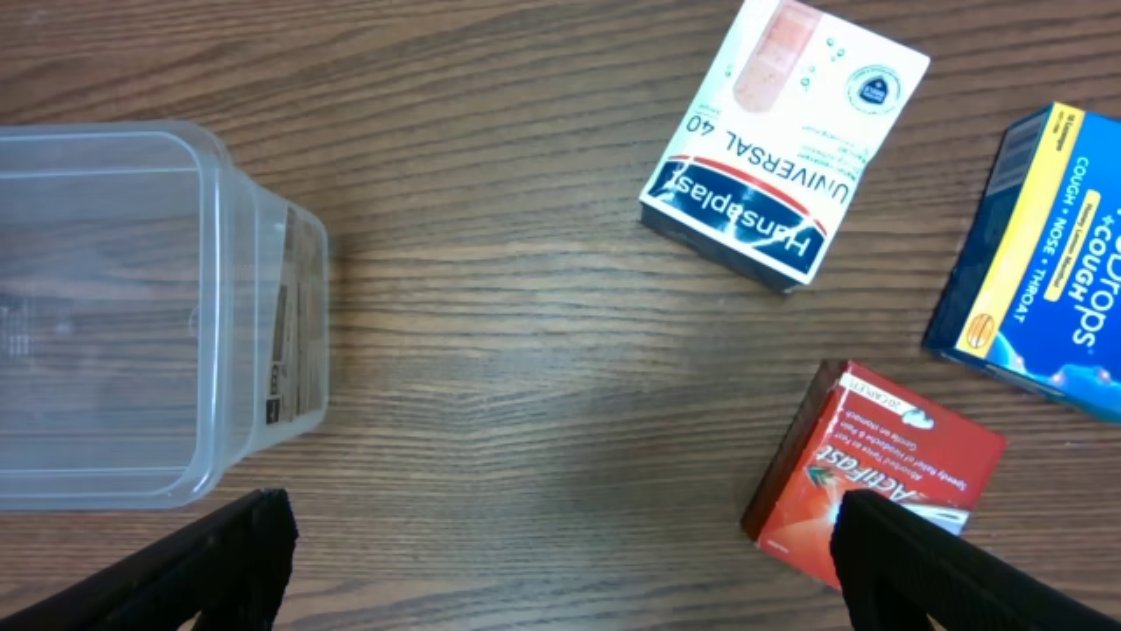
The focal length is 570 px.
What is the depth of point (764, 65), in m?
0.238
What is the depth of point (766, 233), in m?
0.233
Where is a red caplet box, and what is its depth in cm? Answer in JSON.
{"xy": [873, 439], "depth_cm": 22.9}
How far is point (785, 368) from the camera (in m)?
0.266
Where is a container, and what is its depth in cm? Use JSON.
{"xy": [165, 262], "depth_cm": 30.0}
